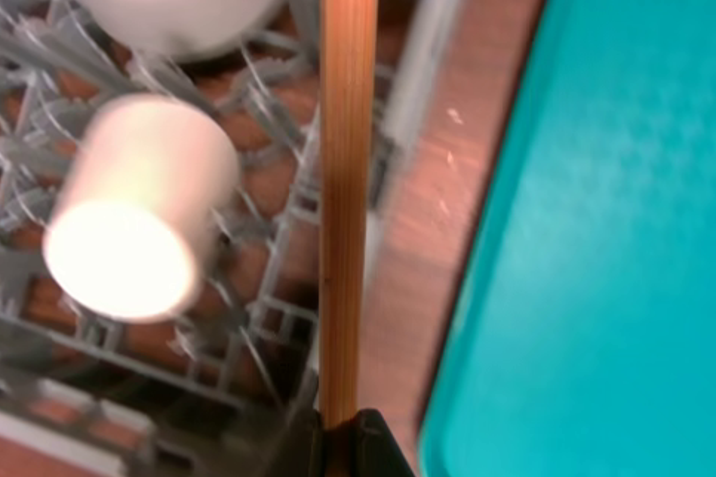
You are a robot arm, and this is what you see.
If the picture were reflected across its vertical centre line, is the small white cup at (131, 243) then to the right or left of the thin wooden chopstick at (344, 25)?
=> right
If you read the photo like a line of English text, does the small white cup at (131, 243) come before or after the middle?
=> before
